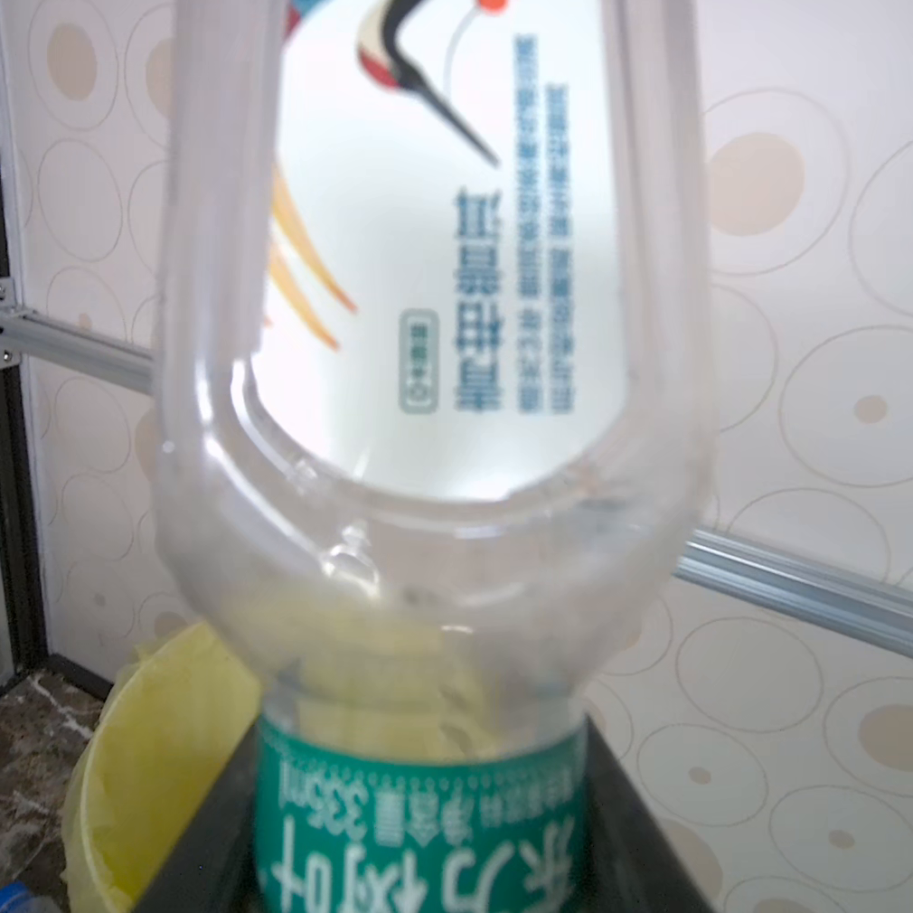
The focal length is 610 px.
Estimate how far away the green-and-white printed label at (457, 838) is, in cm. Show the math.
Actual span: about 3.5 cm
Opposite edges: (255, 830), (584, 843)
Span in the image = sqrt((584 - 255)^2 + (843 - 830)^2) = 329 px
Distance = focal length * actual span / span in the image = 610 * 3.5 / 329 = 6.5 cm
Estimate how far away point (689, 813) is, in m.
0.545
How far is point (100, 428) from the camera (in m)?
0.659
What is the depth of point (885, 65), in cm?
34.2
